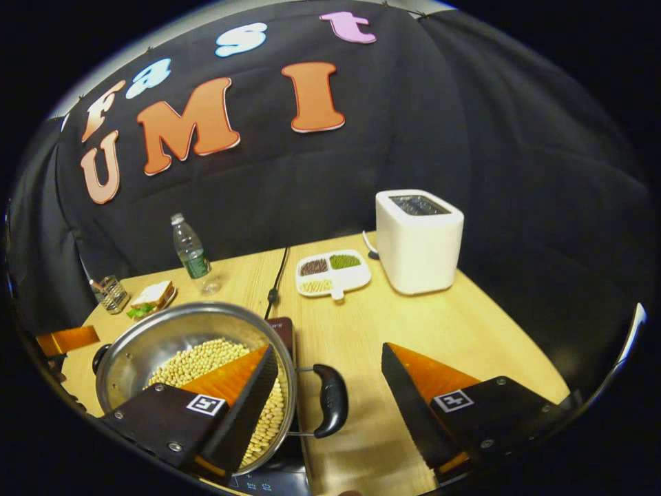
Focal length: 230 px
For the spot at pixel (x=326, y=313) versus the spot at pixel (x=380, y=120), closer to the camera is the spot at pixel (x=326, y=313).
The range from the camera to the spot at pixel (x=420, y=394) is 7.5 centimetres.
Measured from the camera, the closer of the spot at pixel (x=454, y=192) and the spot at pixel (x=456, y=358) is the spot at pixel (x=456, y=358).
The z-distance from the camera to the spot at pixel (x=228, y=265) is 62.3 centimetres.
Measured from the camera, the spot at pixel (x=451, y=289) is 36.5 centimetres away.
